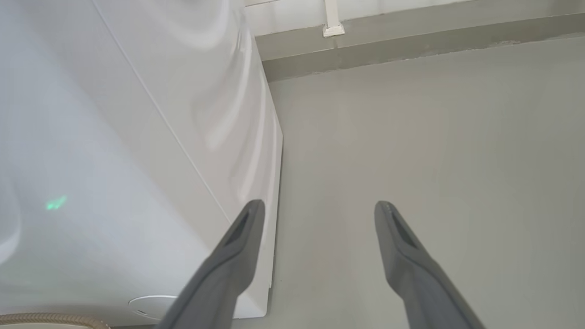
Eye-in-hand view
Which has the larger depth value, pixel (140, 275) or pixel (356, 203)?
Pixel (356, 203).
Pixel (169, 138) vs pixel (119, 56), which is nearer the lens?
Pixel (119, 56).
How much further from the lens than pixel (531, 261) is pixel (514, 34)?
44.7 centimetres.
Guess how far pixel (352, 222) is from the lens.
47.7 centimetres.
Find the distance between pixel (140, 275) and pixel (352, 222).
32.3 centimetres.
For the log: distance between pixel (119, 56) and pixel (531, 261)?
50.8 centimetres.
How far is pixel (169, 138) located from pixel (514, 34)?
101.5 centimetres.
